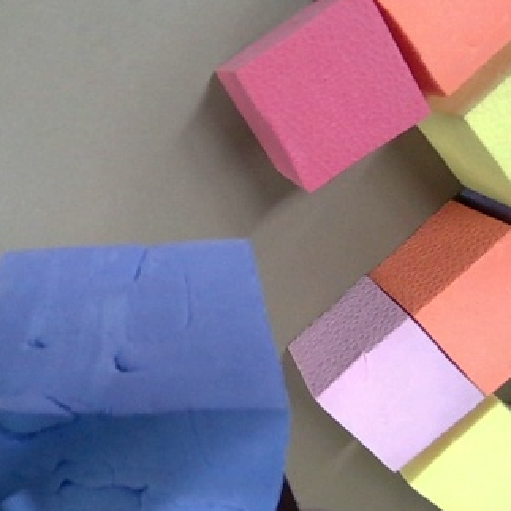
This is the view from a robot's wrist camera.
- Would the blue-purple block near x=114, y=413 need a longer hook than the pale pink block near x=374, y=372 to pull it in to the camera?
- no
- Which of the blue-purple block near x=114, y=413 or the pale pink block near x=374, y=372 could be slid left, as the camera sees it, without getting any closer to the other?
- the blue-purple block
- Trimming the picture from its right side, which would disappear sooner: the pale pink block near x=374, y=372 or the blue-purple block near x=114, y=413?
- the pale pink block
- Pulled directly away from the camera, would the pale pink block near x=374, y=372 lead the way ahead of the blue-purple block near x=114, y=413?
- yes
